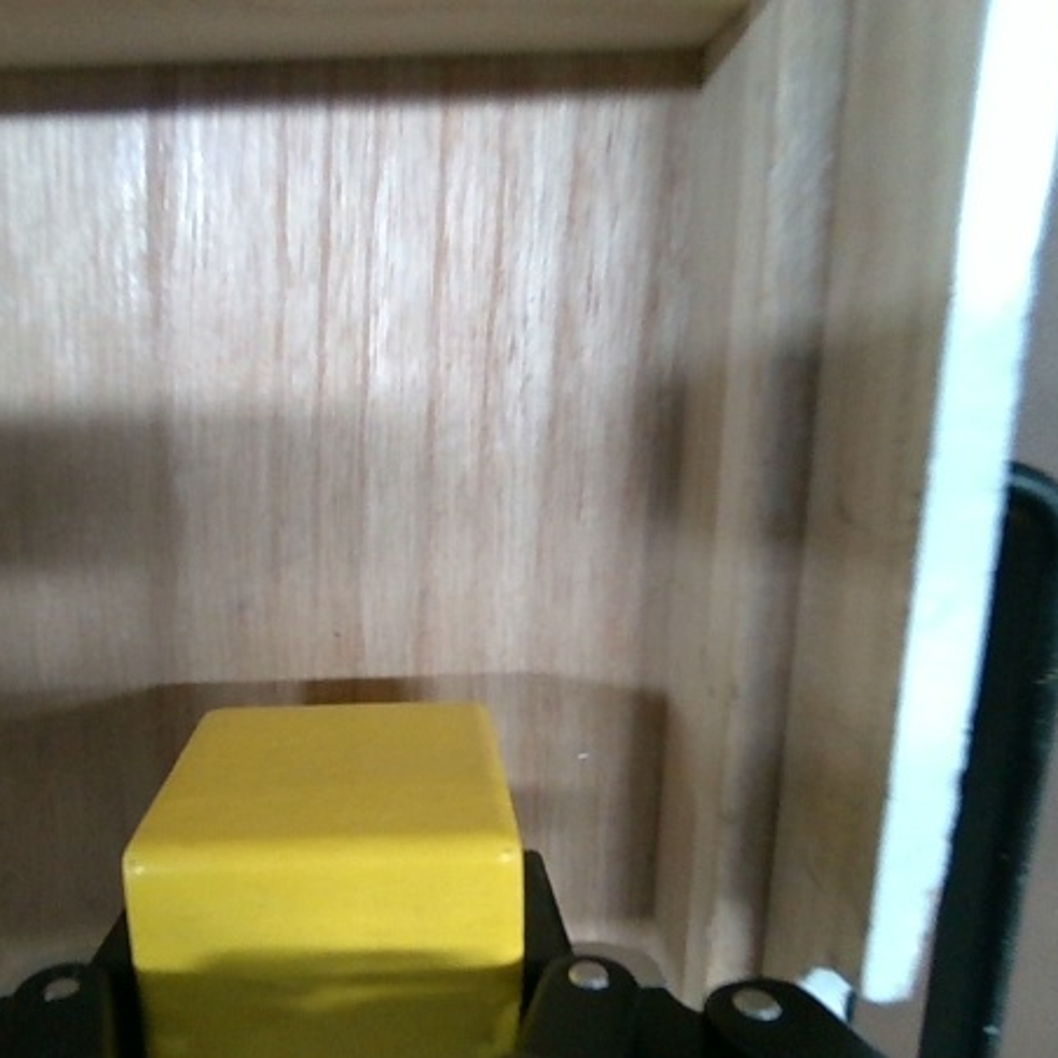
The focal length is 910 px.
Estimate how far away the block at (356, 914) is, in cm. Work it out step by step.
Physical span ≈ 4.9 cm
Endpoints: (129, 914), (523, 914)
Span in pixels = 523 − 129 = 394 px
Depth = focal length × physical span / span in pixels = 910 × 4.9 / 394 = 11.3 cm
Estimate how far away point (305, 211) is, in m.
0.158
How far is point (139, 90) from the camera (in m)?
0.153
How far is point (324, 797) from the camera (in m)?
0.125
